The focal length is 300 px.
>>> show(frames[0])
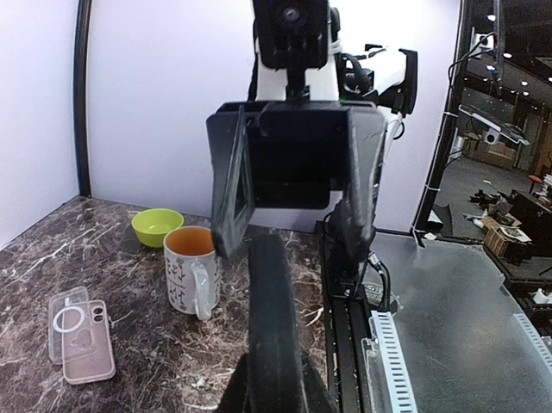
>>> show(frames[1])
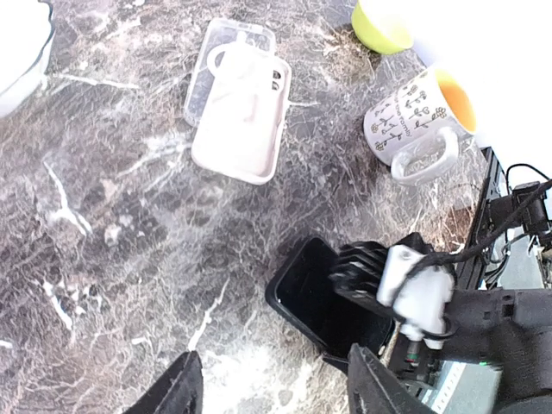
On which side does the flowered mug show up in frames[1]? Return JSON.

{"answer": "right"}

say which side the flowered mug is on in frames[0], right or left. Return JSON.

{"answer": "left"}

